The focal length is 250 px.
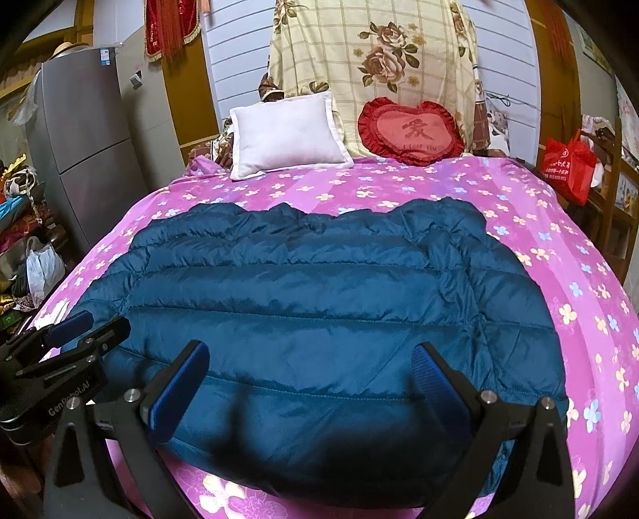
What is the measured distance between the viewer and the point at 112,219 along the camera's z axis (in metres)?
1.050

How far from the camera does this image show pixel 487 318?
15.1 centimetres

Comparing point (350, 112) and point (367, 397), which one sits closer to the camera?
point (367, 397)

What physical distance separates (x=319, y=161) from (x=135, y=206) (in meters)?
0.676

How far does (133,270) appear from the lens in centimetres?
26.9

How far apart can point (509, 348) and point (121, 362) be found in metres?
0.319

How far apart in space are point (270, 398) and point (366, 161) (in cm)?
90.3

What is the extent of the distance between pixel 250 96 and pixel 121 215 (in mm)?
1005

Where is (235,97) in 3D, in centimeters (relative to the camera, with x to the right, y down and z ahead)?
(-40.1, -96.9, 105.4)

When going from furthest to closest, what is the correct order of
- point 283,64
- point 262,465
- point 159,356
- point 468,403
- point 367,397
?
point 283,64 → point 159,356 → point 367,397 → point 262,465 → point 468,403

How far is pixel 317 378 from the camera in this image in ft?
0.458

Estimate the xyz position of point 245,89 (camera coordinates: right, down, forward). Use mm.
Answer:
(-341, -988, 1018)

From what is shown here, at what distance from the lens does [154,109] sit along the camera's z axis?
3.846 feet

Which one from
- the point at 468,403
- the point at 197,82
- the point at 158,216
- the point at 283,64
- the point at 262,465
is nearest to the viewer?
the point at 468,403

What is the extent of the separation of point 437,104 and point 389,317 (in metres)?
1.144

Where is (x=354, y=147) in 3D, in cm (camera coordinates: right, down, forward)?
(19.7, -53.6, 93.5)

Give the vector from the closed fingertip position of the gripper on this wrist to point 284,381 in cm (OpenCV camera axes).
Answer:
(-1.6, 3.1, 1.2)

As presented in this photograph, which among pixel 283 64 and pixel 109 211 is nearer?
pixel 283 64

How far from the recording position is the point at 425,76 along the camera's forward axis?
0.711 meters

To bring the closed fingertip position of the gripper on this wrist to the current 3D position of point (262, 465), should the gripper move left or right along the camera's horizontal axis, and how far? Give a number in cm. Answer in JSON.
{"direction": "left", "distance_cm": 2.7}

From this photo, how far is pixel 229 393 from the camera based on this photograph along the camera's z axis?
139 millimetres

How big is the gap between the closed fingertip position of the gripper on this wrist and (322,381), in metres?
0.032

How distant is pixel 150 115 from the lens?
1204 millimetres

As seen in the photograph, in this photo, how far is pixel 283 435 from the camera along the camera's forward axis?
115 millimetres

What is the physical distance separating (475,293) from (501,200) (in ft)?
1.755

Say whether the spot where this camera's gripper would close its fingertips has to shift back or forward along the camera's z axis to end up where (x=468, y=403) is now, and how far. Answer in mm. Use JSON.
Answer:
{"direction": "back", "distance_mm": 70}

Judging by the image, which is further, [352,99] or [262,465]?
[352,99]
